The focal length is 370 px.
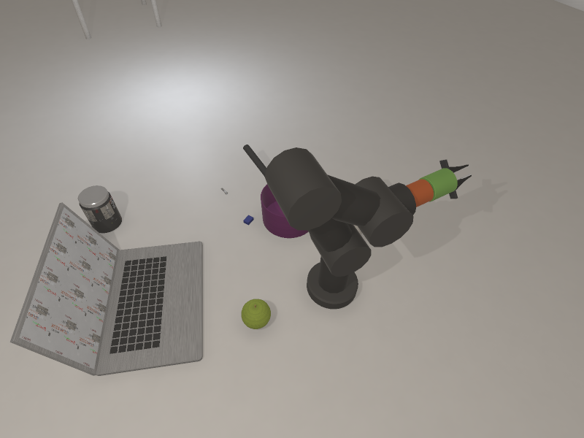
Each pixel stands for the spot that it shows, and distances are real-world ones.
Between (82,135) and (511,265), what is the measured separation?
60.89 inches

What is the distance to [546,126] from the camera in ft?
5.011

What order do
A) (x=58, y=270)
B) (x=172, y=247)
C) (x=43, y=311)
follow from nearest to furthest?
1. (x=43, y=311)
2. (x=58, y=270)
3. (x=172, y=247)

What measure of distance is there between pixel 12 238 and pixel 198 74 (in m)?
1.065

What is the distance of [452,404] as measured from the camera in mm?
810

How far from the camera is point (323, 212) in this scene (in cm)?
65.2

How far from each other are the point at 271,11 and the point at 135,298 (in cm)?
203.5

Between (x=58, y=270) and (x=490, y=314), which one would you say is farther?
(x=490, y=314)

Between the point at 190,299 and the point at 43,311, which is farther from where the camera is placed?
the point at 190,299

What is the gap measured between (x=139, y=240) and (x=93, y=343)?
1.086 feet

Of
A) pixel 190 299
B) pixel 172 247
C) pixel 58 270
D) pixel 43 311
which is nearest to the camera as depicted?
pixel 43 311

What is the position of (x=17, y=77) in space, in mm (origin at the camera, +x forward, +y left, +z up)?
(1704, 1263, 649)

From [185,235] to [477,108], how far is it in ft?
4.385

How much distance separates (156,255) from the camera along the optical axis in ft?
3.424

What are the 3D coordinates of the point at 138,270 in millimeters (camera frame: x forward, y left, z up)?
(1009, 418, -140)

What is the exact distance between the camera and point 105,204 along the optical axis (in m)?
1.041

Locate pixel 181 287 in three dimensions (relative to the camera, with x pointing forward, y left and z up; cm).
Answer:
(97.5, 29.1, -18.1)

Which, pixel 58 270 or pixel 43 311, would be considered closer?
pixel 43 311

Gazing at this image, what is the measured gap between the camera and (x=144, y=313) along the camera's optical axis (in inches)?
36.41

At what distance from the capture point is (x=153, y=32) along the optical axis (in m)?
2.063

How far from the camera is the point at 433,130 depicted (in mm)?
1494

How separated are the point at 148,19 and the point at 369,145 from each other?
64.50 inches

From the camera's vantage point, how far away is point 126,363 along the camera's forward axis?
84.2 centimetres
